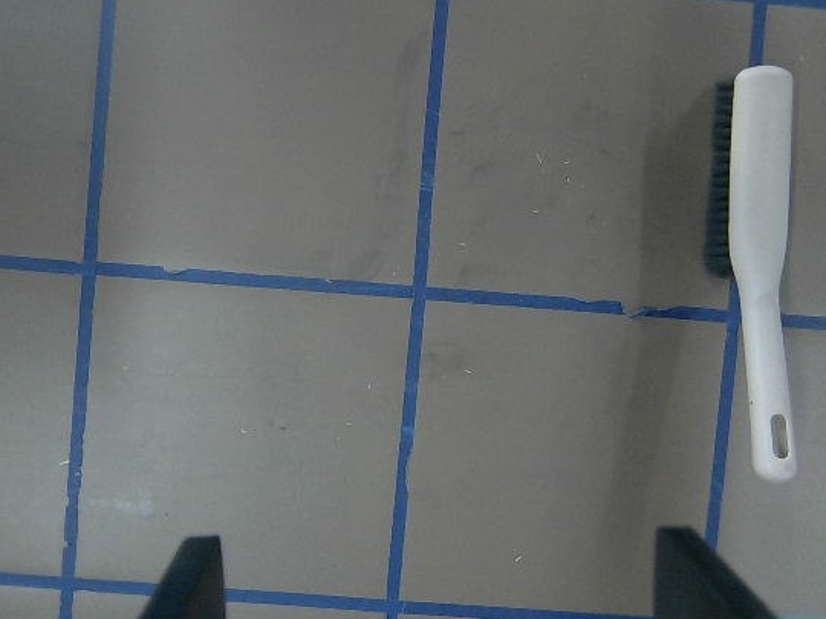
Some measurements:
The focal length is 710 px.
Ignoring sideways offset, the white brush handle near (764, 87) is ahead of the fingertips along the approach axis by 33.3 centimeters.
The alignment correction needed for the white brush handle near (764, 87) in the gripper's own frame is 24.0 centimeters right and 16.1 centimeters up.
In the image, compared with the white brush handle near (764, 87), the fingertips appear lower.
